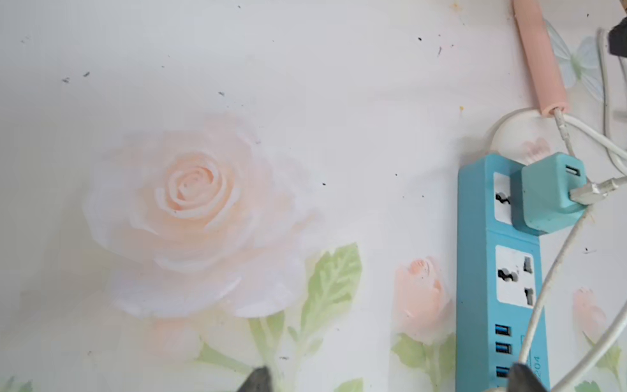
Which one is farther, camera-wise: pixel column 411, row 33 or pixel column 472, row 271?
pixel column 411, row 33

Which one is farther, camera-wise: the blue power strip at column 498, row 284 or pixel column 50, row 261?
the blue power strip at column 498, row 284

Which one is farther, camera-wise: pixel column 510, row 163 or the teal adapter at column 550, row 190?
pixel column 510, row 163

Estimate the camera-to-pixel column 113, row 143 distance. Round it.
25 cm

